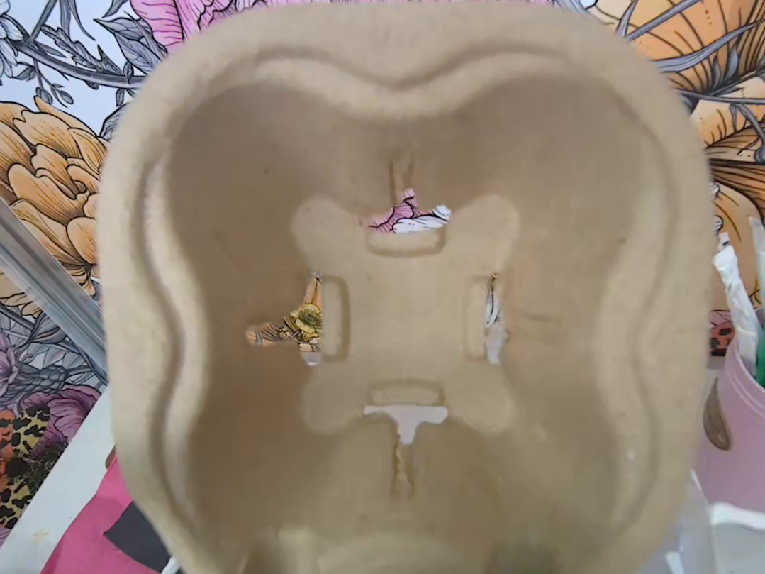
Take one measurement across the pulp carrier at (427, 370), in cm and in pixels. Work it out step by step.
True size ≈ 10.5 cm
Edges: (109, 370), (705, 370)
Size in pixels = 705 − 109 = 596 px
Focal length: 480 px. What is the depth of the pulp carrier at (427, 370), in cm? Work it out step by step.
Distance from the camera = focal length × true size / size in pixels = 480 × 10.5 / 596 = 8.5 cm
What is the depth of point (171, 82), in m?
0.081
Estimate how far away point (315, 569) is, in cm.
9.6
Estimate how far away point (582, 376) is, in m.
0.094
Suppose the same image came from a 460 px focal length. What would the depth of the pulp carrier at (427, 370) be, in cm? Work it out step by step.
Distance from the camera = focal length × true size / size in pixels = 460 × 10.5 / 596 = 8.1 cm
